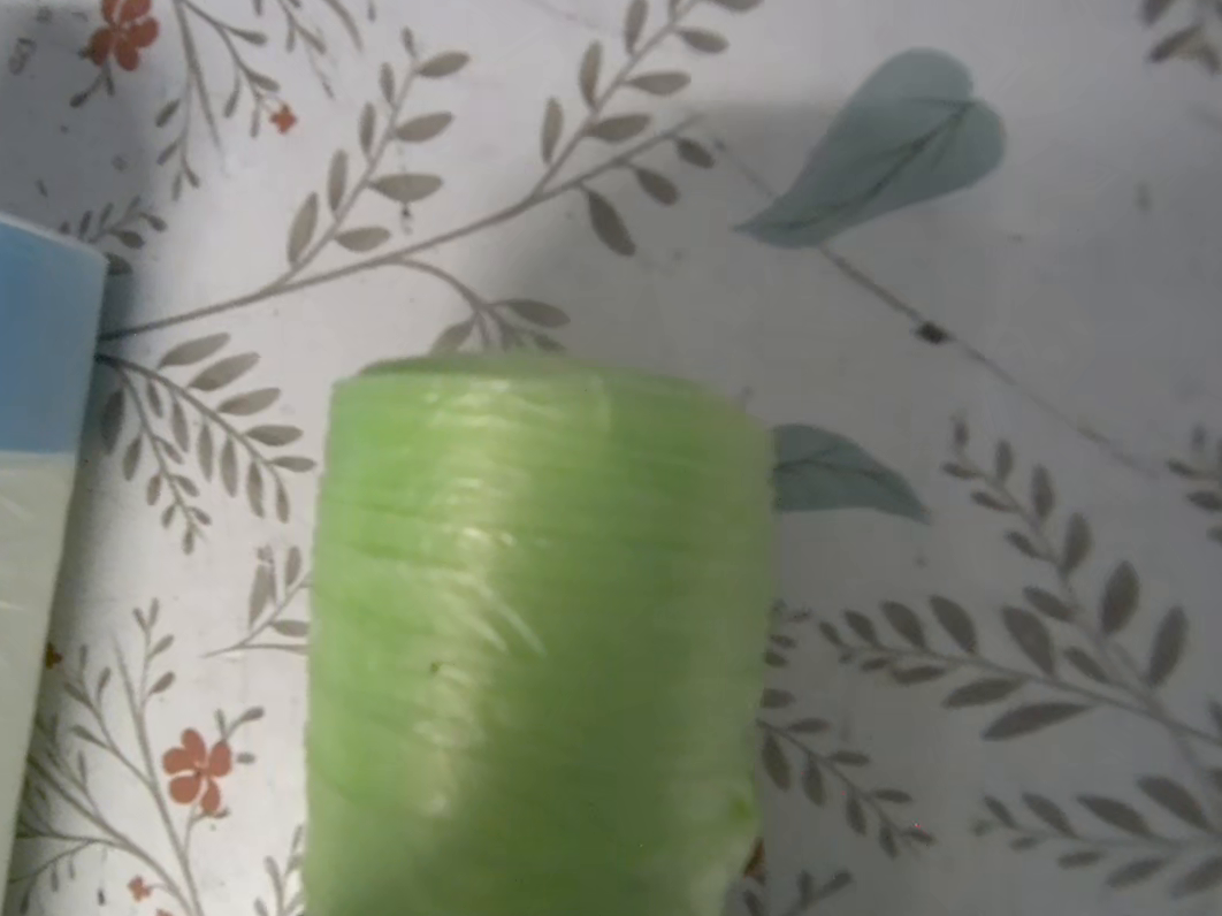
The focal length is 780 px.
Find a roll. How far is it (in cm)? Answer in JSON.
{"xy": [547, 501], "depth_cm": 6.3}
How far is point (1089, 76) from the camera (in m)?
0.093
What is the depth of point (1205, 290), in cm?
9.2
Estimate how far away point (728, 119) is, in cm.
10.3
